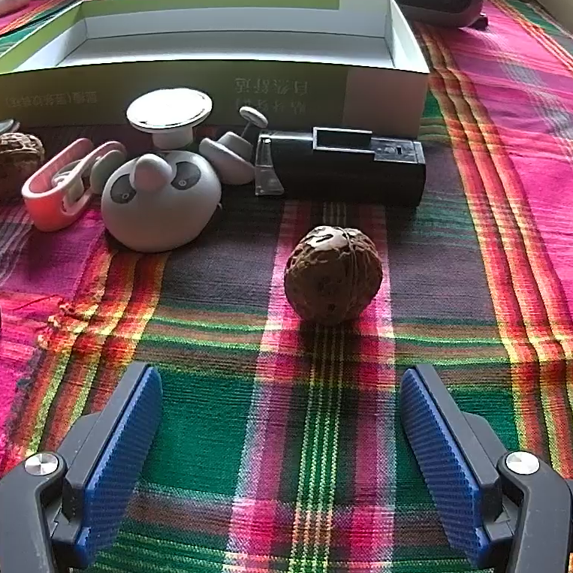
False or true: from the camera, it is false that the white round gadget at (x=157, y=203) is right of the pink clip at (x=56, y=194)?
false
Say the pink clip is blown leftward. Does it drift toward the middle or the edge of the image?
the edge
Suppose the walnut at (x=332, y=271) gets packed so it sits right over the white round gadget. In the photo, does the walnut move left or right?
left
